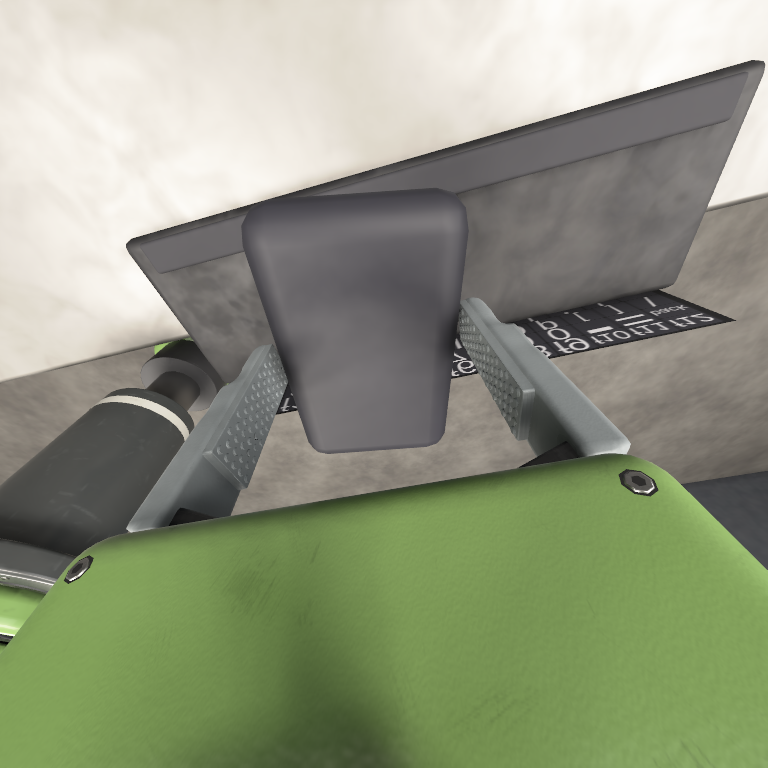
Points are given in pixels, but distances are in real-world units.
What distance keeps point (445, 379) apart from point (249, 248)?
0.103 m

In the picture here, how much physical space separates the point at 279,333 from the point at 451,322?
0.077 meters

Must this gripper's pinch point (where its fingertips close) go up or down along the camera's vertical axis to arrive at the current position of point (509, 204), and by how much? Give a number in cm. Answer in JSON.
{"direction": "up", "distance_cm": 12.5}

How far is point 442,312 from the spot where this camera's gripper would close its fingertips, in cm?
4.4

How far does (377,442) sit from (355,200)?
0.400ft

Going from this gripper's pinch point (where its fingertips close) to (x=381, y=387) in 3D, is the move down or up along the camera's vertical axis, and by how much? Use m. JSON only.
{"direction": "down", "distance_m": 0.025}

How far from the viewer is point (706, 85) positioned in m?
0.184

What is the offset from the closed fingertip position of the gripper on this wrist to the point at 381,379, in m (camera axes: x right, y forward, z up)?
(0.007, -0.007, -0.021)

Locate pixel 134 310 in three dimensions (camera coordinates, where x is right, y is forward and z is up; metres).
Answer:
(-0.257, 0.282, 0.076)

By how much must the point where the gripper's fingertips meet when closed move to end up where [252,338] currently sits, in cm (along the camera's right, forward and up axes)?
(-13.0, 14.4, 2.5)

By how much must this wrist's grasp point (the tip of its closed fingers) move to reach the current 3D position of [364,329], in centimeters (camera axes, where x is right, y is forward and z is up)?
(0.0, -2.4, 0.1)

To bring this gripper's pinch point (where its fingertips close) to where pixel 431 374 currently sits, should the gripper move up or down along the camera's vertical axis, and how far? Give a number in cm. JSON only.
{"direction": "down", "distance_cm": 1.8}

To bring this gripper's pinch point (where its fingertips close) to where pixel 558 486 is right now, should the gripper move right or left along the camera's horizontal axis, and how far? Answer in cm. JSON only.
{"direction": "right", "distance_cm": 3.5}

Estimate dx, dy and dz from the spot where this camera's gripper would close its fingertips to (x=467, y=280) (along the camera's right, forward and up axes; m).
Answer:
(0.088, 0.117, 0.076)

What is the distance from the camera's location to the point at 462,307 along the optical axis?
12.6 cm

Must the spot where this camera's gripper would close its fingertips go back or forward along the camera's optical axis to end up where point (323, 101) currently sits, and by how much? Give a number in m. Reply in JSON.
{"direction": "forward", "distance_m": 0.053}

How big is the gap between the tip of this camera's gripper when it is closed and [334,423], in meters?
0.050

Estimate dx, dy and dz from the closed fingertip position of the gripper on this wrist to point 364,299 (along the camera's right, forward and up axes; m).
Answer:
(0.001, -0.032, 0.011)

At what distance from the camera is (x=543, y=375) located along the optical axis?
0.257ft

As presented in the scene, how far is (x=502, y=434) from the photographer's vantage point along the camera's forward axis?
5.068 feet
